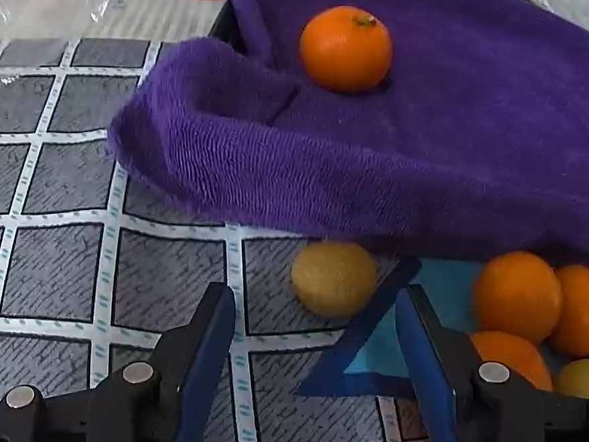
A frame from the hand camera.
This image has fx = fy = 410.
The yellow fruit is roughly 2.6 centimetres across.
The z-distance from the camera to the yellow fruit is 11.6 centimetres.
